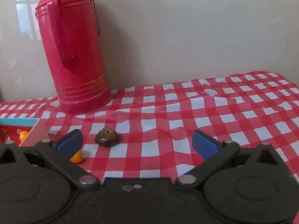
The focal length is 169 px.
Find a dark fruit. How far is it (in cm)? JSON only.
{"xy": [107, 137], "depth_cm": 28.8}
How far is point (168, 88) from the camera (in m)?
0.468
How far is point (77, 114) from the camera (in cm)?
40.3
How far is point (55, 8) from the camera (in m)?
0.266
